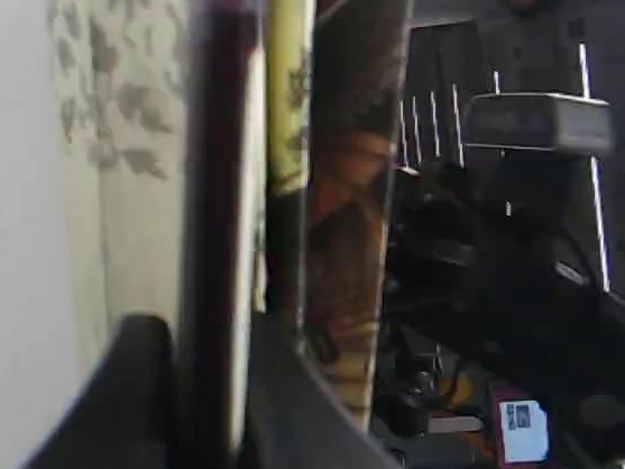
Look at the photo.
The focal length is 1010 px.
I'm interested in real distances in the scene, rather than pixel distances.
point (174, 451) ↔ point (250, 145) distance: 2.9cm.
nearest pick (point (624, 386), point (250, 145)): Point (250, 145).
lens-to-point (216, 167) distance: 8.4cm.
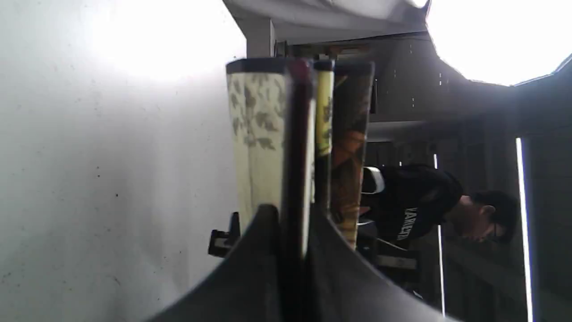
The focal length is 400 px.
point (129, 104) ↔ point (185, 221) distance: 14.2cm.
nearest pick (point (185, 221), point (136, 288)): Point (136, 288).
lens-to-point (537, 41) distance: 233.5cm.
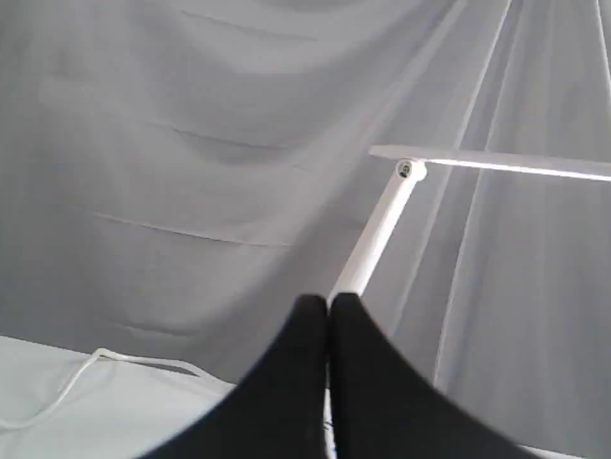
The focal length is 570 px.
the lamp seen at (379, 223) ↔ point (1, 206) distance: 109.4cm.
nearest pick (point (211, 364), the lamp seen at (379, 223)): The lamp seen at (379, 223).
lens-to-point (80, 21) distance: 135.1cm.
